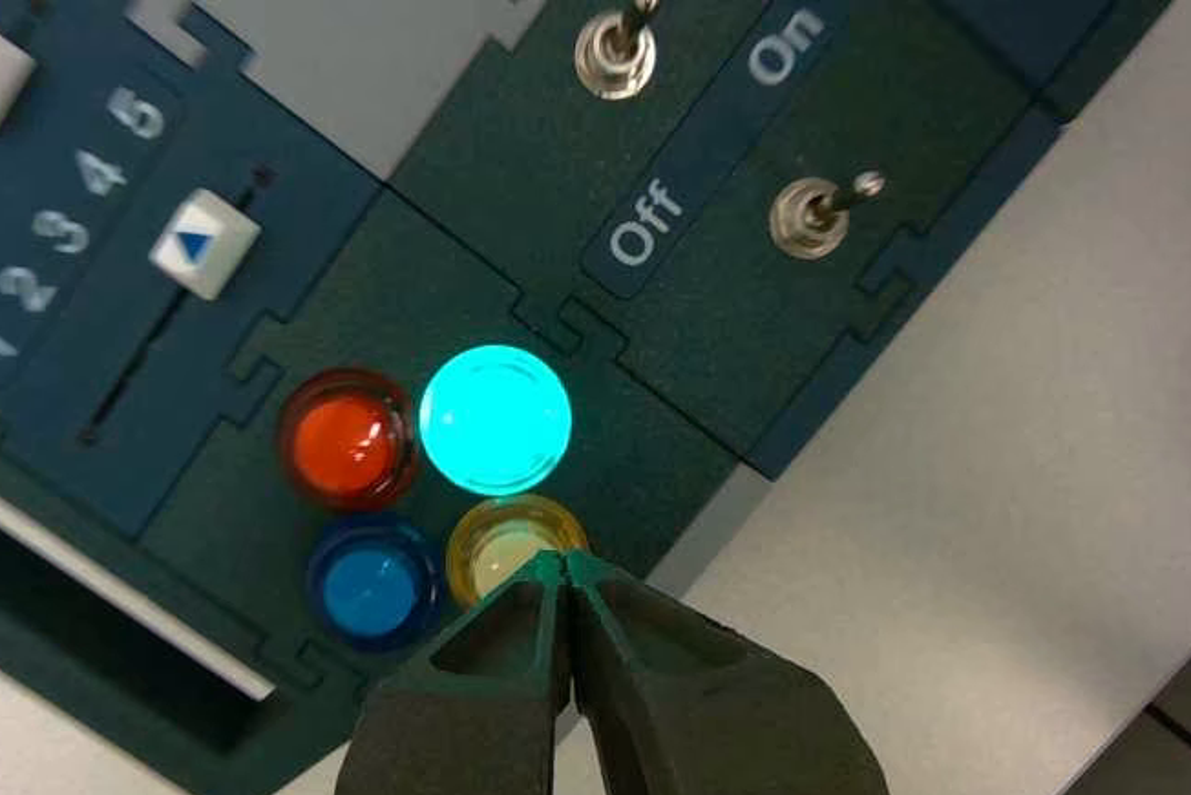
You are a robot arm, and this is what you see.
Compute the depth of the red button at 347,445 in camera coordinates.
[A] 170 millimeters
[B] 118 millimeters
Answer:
[A] 170 millimeters
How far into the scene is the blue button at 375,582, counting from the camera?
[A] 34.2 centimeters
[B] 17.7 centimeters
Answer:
[B] 17.7 centimeters
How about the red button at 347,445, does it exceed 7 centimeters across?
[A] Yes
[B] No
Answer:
[B] No
